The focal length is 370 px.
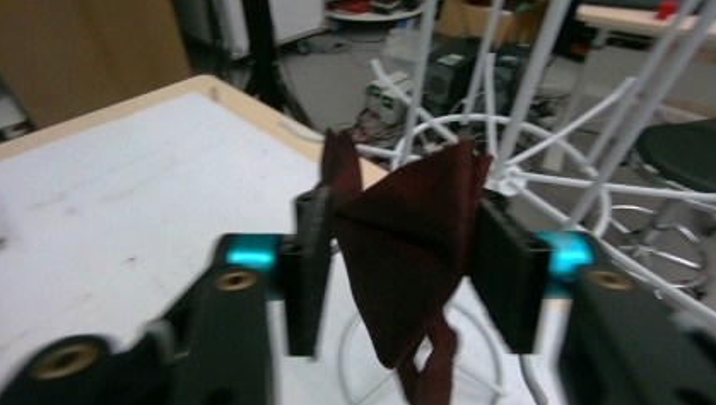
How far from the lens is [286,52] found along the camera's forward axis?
98.30 inches

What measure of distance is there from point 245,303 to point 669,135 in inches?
47.33

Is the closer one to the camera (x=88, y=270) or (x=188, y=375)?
(x=188, y=375)

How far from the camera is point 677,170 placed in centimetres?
82.8

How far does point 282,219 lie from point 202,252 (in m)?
0.094

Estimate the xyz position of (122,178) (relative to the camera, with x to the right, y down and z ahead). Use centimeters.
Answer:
(-31.2, -3.2, 48.9)

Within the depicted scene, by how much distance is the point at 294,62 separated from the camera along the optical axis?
2413mm

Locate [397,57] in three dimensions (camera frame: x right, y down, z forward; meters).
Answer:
(0.258, -0.956, 2.439)

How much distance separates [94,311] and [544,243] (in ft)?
1.325

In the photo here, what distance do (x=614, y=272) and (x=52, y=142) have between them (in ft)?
2.302

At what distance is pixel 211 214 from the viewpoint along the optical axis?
0.441 metres

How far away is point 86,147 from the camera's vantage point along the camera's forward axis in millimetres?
539

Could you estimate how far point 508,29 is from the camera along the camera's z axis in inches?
84.30

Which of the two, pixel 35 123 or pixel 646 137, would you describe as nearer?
pixel 646 137

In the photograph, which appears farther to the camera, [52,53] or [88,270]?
[52,53]

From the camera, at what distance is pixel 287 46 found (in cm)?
250.3

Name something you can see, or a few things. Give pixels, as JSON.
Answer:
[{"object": "bow tie", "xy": [416, 246]}]

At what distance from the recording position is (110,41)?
1683 millimetres
